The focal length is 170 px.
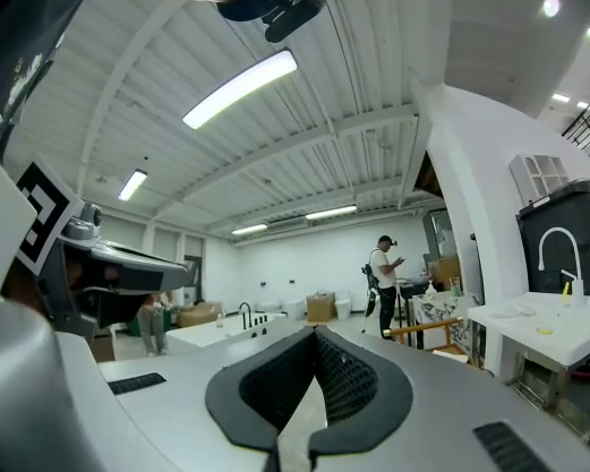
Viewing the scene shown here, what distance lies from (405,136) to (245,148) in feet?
7.26

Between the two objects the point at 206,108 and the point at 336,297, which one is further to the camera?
the point at 336,297

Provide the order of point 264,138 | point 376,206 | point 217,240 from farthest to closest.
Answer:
point 217,240
point 376,206
point 264,138

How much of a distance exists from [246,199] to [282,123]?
207.5cm

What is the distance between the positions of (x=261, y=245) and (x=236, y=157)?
359.3 centimetres

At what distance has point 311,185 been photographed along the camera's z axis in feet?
10.64

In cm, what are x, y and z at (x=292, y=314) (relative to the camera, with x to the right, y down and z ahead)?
(-8.9, 208.7, 430.8)

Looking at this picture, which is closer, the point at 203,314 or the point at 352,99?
the point at 352,99

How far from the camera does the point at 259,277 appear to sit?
5.47 m

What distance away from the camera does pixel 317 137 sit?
1.85m

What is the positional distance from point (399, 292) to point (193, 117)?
328.9cm

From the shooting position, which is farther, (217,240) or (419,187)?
(217,240)

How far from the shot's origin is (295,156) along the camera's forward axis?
2.45 metres

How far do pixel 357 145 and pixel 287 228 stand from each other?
2985 millimetres

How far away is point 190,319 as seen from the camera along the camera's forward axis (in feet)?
10.98

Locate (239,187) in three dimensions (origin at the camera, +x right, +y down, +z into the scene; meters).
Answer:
(-1.061, -0.925, 3.167)

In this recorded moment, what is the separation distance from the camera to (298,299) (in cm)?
478.9

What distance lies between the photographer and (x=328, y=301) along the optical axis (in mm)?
3923

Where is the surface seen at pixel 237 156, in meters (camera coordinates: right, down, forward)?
(-0.873, -1.178, 2.407)

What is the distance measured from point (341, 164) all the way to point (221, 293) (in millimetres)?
4891

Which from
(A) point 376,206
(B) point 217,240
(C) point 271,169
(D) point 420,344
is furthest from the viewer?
(B) point 217,240

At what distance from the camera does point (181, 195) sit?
10.109 ft

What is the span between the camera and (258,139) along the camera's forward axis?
83.09 inches
